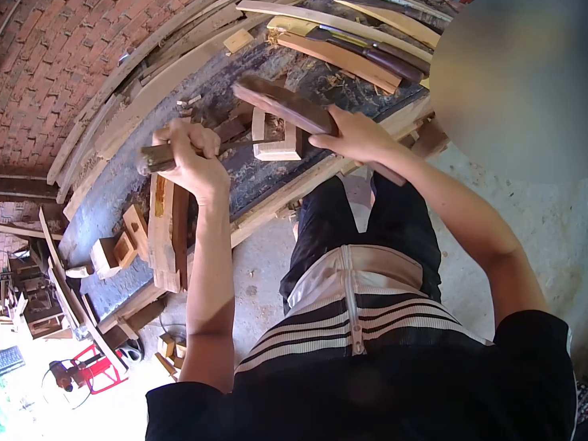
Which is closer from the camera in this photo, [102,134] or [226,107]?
[226,107]

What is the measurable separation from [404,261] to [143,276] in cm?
63.6

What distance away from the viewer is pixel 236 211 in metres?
0.52

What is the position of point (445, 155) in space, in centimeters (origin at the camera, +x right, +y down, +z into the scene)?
(72.5, -30.8, 98.5)

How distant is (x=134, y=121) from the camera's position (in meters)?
0.82

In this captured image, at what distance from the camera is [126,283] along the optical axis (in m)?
0.59

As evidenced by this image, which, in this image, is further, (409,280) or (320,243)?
(320,243)

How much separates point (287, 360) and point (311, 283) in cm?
22.3

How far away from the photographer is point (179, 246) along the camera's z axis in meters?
0.50

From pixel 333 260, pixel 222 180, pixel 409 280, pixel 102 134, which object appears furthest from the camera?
pixel 102 134

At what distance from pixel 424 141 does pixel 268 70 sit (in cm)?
66.2

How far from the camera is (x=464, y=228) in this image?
0.26 metres

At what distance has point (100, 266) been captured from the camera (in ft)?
1.77

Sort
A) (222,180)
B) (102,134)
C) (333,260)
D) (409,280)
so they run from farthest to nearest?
(102,134) → (333,260) → (409,280) → (222,180)

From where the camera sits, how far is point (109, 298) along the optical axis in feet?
2.02

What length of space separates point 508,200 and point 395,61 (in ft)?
3.79

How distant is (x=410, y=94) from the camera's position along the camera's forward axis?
43.0 centimetres

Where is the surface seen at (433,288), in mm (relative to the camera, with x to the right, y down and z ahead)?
(242, 118, 364)

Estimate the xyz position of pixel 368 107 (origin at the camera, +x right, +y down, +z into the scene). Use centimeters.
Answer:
(15.1, -22.9, 44.5)

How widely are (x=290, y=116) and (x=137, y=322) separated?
4.395 feet

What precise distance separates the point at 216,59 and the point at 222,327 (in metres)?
0.61

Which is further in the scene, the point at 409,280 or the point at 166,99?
the point at 166,99

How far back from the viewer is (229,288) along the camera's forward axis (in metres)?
0.34
